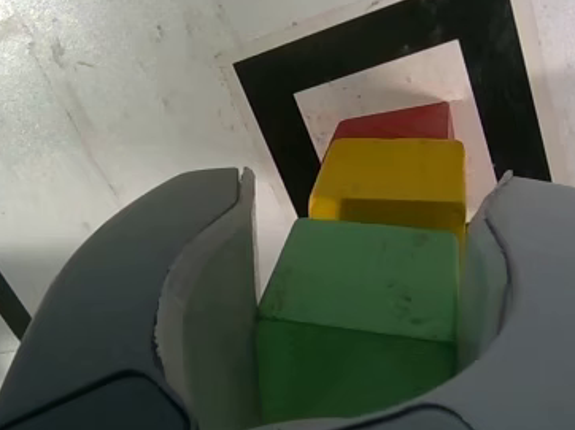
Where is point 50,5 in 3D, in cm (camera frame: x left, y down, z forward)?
(9.3, -8.2, 24.0)

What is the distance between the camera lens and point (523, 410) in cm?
6.1

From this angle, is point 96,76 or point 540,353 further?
point 96,76

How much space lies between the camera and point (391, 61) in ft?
0.727

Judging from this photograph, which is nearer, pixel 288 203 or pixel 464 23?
pixel 464 23

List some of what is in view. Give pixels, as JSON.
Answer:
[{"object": "green block", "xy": [361, 313]}]

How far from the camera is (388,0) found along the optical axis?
8.35 inches

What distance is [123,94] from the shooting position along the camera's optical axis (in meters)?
0.252

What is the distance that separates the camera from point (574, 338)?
0.068 metres

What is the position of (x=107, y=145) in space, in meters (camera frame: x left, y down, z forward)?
(0.078, -0.030, 0.265)

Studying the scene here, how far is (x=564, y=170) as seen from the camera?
227 mm

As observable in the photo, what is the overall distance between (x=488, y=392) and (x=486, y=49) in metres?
0.173

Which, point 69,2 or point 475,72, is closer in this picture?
point 475,72

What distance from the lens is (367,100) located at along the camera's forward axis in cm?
23.0

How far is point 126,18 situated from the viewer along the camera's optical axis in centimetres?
23.5

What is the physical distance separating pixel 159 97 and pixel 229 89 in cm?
3.0

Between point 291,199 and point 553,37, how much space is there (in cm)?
11.2
